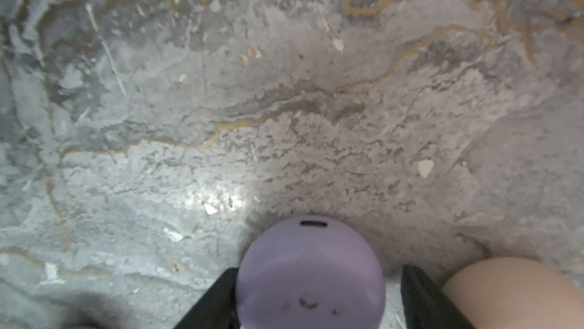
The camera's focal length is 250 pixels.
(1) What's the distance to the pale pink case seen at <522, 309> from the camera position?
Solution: 7.5 cm
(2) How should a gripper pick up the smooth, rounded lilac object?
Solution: Grip it gently but firmly on opposite sides so its smooth, curved surface doesn't slip.
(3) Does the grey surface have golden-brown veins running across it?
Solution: Yes, it does
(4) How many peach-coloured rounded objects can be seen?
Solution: Just one
